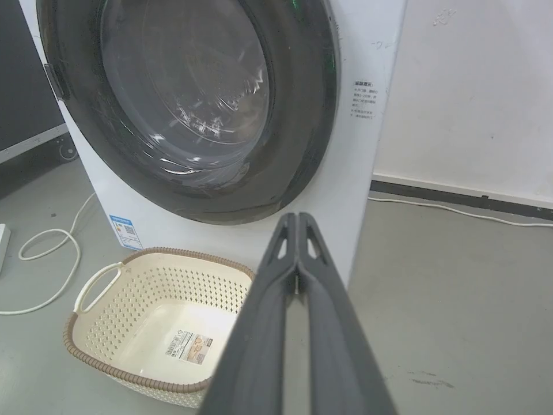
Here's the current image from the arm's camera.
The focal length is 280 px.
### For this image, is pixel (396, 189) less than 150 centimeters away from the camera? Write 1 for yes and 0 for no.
1

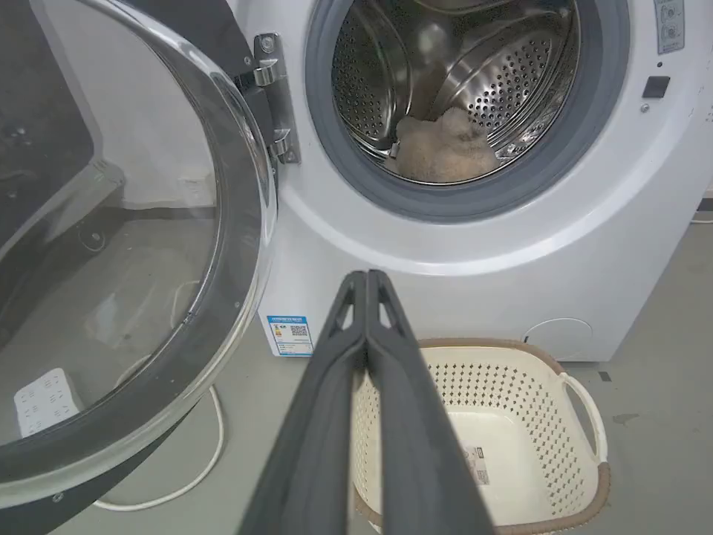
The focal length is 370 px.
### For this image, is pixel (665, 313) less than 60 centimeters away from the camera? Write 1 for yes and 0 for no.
0

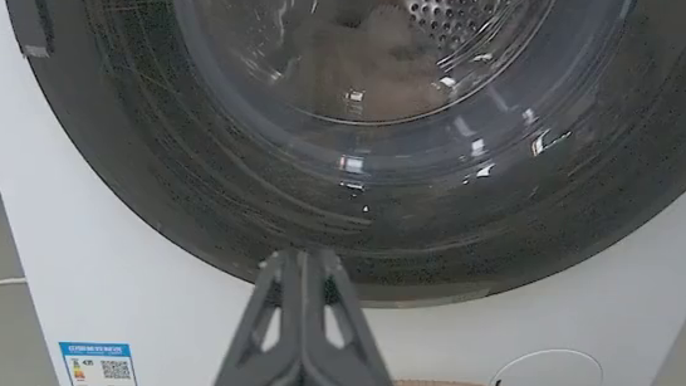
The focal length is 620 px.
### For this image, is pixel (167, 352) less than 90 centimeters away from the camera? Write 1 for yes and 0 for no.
1

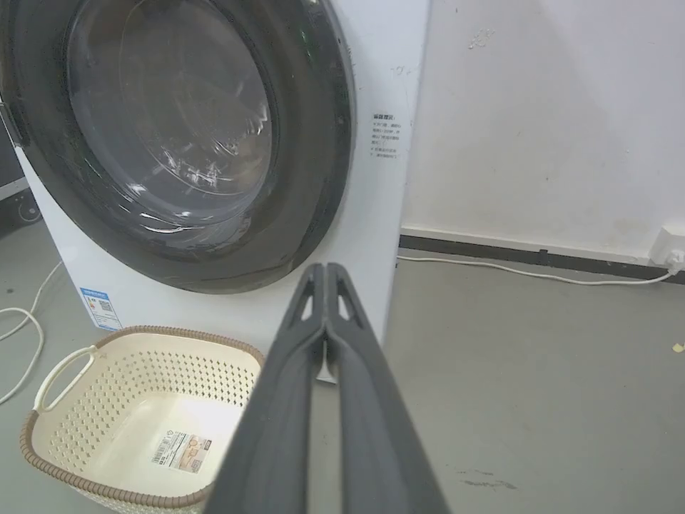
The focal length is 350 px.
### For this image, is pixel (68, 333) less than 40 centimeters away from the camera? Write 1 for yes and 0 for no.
0

